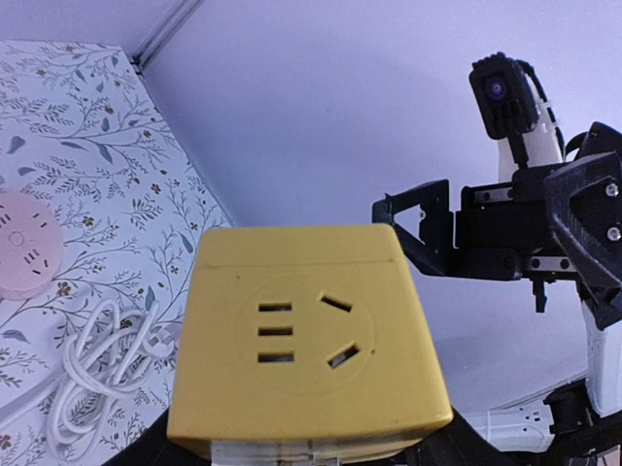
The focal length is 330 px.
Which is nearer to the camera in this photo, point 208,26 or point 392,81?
point 392,81

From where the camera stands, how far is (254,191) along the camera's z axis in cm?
58.3

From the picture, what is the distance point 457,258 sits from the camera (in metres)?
0.210

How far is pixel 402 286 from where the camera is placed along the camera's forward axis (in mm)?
79

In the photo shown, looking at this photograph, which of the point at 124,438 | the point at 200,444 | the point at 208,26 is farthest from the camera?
the point at 208,26

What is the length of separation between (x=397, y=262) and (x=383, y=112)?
43.5 centimetres

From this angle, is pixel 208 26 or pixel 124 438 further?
pixel 208 26

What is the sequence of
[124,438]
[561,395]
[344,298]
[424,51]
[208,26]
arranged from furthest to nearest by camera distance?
[208,26] → [424,51] → [561,395] → [124,438] → [344,298]

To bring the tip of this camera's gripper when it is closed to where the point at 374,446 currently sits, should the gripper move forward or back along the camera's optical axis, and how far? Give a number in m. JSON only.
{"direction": "back", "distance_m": 0.035}

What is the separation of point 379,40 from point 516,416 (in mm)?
563

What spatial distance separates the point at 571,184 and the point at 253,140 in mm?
516

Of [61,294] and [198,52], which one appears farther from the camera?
[198,52]

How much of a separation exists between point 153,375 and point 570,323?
0.673 m

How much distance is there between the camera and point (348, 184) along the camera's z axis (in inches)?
20.60

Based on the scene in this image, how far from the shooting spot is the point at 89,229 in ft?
1.059

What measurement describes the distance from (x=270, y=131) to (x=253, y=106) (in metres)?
0.055

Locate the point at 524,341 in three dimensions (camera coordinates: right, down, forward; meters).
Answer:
(0.405, 0.212, 0.505)

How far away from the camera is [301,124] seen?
20.40 inches

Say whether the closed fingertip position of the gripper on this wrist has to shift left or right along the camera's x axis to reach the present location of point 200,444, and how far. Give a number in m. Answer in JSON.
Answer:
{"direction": "left", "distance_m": 0.022}

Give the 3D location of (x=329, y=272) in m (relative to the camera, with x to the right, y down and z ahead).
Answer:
(0.005, 0.011, 0.082)

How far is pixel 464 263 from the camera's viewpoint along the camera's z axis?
0.205m

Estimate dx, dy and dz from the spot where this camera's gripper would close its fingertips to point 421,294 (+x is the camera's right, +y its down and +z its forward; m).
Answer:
(0.197, 0.064, 0.455)

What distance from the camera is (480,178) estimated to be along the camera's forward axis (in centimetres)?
44.8

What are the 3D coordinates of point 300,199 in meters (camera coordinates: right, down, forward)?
(-0.012, -0.048, 0.558)

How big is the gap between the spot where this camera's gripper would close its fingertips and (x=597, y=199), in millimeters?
136

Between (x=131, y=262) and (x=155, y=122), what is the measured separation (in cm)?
26.6

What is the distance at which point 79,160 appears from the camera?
345 mm
